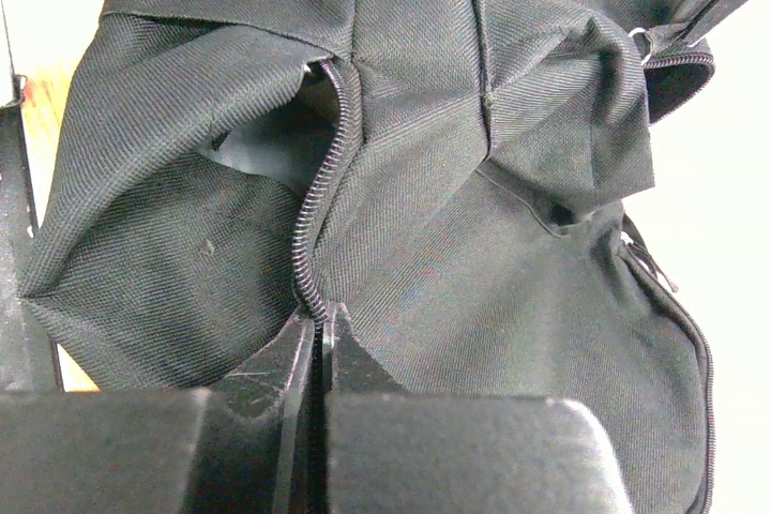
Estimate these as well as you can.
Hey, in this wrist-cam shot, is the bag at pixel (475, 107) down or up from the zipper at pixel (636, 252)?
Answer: up
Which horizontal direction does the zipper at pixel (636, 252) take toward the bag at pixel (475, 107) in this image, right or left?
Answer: left
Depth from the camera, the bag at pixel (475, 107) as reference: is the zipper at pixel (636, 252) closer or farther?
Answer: farther
